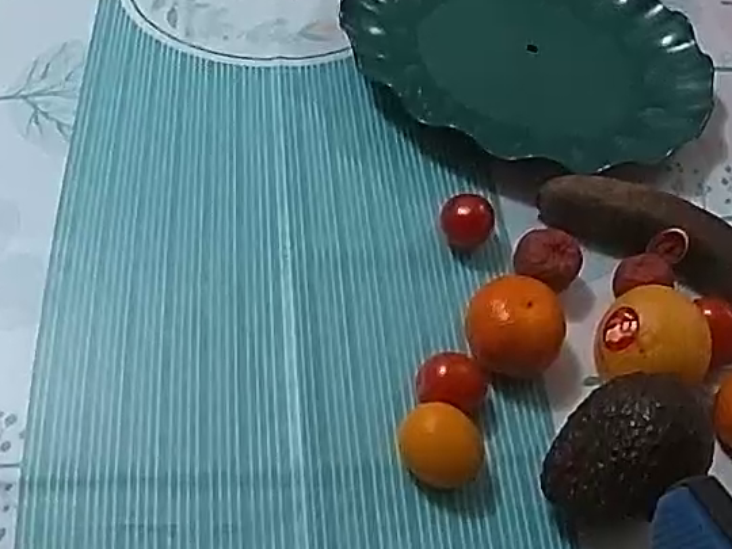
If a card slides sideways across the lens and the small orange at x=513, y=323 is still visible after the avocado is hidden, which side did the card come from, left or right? right
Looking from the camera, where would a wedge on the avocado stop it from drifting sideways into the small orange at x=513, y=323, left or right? left
